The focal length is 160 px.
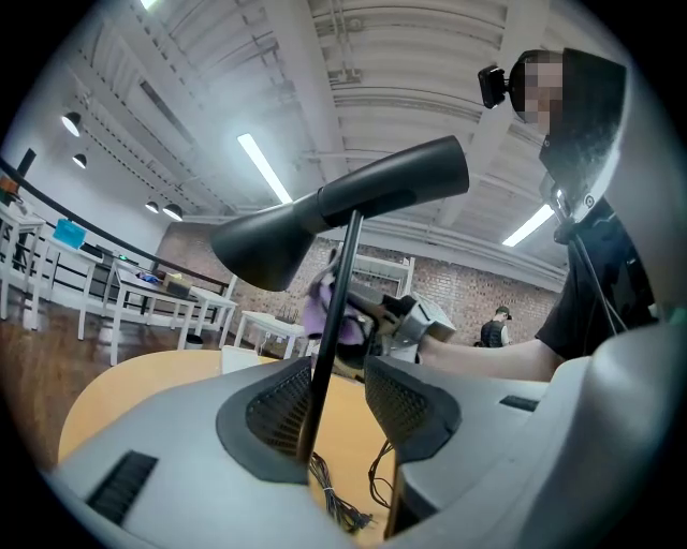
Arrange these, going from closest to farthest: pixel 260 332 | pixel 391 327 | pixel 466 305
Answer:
pixel 391 327, pixel 466 305, pixel 260 332

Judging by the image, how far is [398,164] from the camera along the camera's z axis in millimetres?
99

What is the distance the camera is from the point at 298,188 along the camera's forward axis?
2.672 meters

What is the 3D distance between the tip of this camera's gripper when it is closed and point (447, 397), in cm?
6.8

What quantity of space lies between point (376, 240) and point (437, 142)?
8.998ft

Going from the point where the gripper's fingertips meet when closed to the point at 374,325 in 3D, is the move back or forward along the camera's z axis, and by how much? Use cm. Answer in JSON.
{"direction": "forward", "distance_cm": 10.0}

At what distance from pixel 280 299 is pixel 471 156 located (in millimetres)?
3351

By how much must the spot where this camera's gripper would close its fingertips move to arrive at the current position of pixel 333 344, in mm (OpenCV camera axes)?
(-14, -2, -3)

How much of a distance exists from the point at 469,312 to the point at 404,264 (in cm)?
141.1

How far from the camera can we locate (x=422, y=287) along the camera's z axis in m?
2.358

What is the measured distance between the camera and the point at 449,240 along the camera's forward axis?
2.168 m

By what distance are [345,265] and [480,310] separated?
2957mm

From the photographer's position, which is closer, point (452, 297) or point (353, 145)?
point (353, 145)

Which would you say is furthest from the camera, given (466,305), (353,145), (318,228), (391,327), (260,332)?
(260,332)

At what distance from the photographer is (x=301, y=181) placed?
2.512 metres

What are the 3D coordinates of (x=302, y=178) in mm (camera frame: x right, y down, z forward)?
(-653, -1550, 2435)

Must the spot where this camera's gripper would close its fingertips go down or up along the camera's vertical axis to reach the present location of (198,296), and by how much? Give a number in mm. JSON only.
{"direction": "down", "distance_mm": 276}

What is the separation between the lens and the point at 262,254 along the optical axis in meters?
0.159

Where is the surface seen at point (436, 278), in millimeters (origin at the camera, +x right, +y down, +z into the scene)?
(1513, 112, 2356)

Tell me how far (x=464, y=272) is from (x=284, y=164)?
3369 millimetres

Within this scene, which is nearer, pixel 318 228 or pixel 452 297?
pixel 318 228

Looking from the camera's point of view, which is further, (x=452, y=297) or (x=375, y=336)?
(x=452, y=297)

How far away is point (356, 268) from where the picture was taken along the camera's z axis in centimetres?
254.9

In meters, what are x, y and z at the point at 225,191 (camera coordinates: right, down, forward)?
(-2.628, -1.825, 2.994)

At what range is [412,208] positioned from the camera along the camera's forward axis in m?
2.380

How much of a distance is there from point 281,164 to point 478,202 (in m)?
2.961

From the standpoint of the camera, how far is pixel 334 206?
136 millimetres
